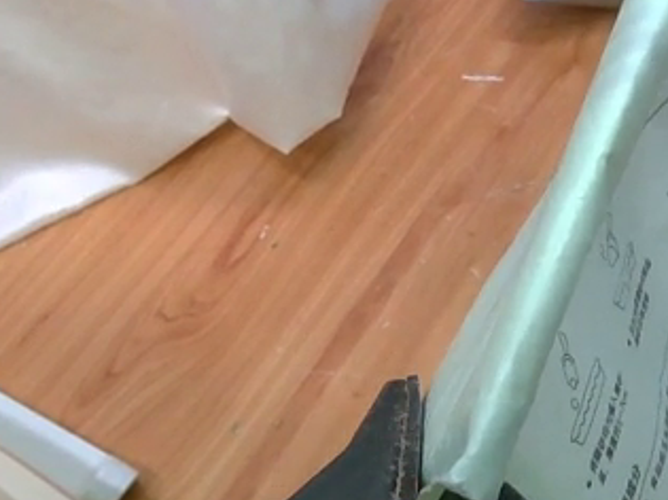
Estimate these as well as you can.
[request] Please tell me the depth of point [312, 212] as seen from the camera. (Unit: m) Digits only.
[reply] 0.469
[request] How far is point [314, 109] from where the picture was taken? (Unit: m) Digits only.
[reply] 0.433
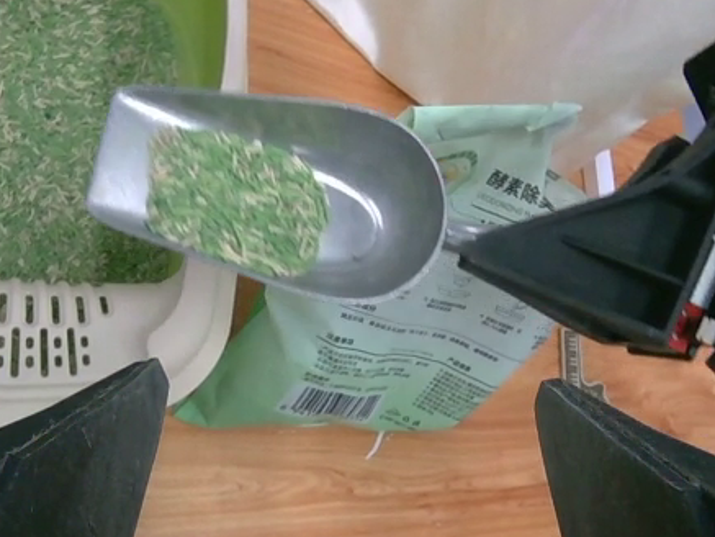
[request] Please tell me the depth of point [359, 139] as seen from the camera. (Unit: m) Digits only.
[reply] 0.267
[request] How far is point [378, 323] from where the picture was taken? (Unit: m) Digits only.
[reply] 0.384
